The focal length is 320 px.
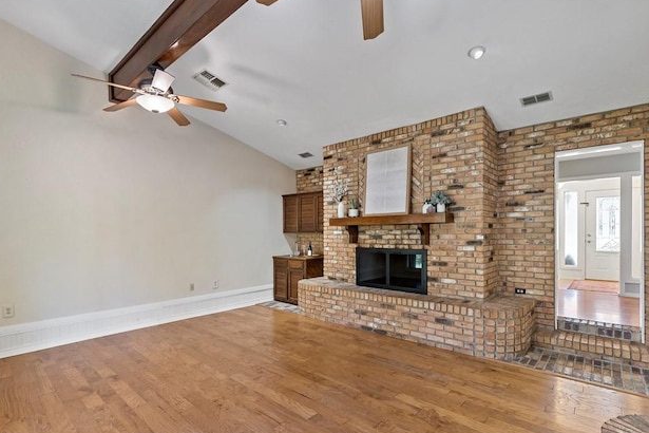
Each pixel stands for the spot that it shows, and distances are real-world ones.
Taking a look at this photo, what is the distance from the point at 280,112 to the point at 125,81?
6.30 feet

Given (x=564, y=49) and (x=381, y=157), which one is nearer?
(x=564, y=49)

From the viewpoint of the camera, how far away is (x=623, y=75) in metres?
2.95

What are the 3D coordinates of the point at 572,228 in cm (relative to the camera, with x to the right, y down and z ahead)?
(588, 29, 747)

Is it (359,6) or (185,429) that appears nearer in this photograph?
(185,429)

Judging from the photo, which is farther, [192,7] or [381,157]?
[381,157]

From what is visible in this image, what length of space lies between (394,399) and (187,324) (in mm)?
3391

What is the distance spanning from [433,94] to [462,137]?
2.19 ft

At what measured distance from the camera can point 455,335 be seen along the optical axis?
3512mm

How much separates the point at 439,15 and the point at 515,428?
3.12m

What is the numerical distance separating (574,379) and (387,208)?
2.66 metres

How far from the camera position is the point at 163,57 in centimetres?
330

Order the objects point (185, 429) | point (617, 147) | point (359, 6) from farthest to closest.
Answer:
point (617, 147) > point (359, 6) > point (185, 429)

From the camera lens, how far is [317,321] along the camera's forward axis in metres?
4.75

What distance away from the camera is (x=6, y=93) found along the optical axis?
3717 mm

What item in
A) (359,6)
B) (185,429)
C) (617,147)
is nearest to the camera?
(185,429)

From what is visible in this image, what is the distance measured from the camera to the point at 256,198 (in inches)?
247

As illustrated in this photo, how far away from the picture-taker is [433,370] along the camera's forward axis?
3.03 meters

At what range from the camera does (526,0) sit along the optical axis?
7.76ft

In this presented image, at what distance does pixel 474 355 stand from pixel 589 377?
96 cm

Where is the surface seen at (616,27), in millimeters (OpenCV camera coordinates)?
(2295, -1478, 2477)

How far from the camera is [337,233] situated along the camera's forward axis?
17.2 ft

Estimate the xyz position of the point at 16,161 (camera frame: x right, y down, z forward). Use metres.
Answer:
(-3.56, -0.64, 3.76)
